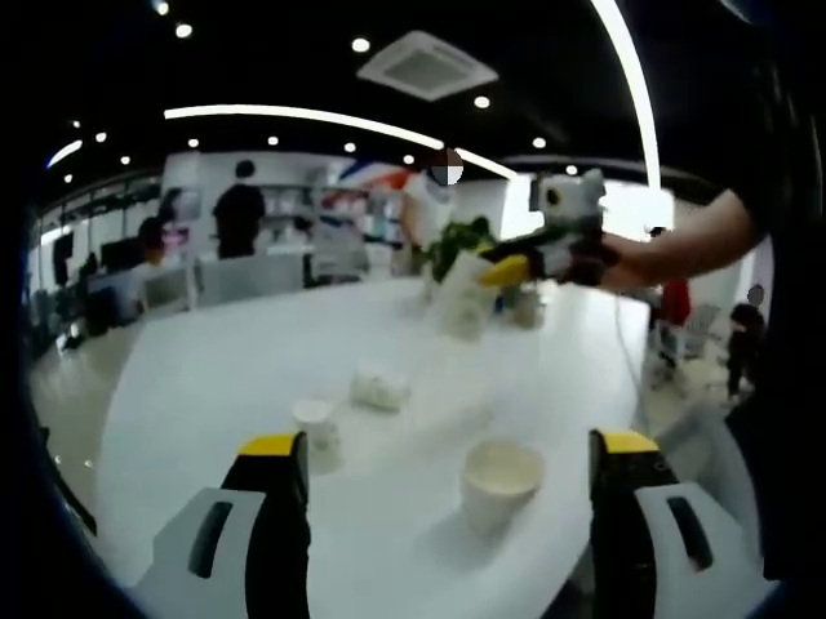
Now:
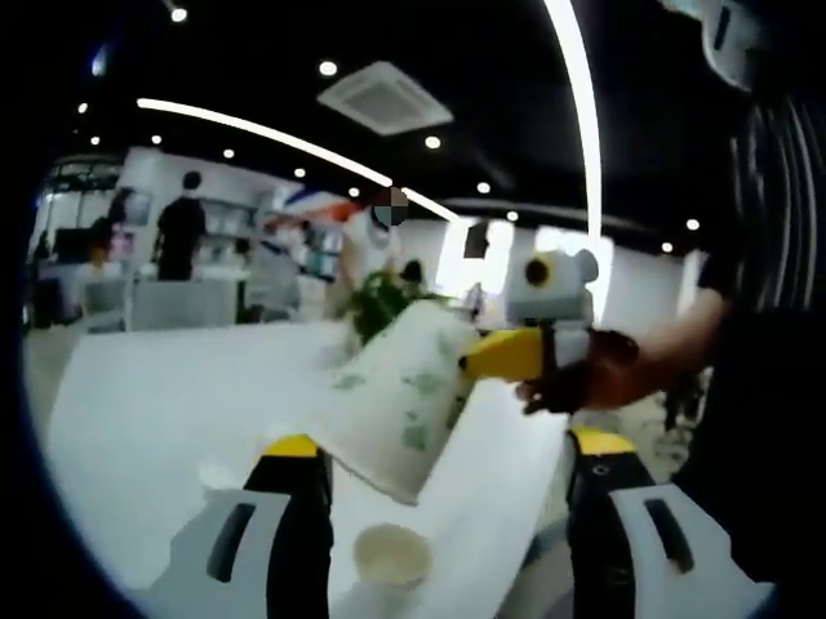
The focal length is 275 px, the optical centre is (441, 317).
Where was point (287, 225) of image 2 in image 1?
[344, 198]
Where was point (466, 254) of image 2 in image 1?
[531, 208]
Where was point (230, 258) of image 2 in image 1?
[291, 236]
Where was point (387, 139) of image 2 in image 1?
[435, 104]
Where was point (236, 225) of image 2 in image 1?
[292, 204]
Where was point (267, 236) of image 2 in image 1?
[326, 211]
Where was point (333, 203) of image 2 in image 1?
[389, 171]
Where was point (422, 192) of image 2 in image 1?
[477, 152]
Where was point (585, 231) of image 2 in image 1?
[645, 182]
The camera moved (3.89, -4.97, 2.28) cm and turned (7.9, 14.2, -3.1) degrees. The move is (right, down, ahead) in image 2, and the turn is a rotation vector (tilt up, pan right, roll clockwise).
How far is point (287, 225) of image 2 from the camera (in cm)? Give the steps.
In image 1: (344, 198)
Lens distortion: too large to triangulate
Estimated depth: about 447.0 cm
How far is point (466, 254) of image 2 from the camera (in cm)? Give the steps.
In image 1: (531, 208)
Lens distortion: too large to triangulate
Estimated depth: about 243.0 cm
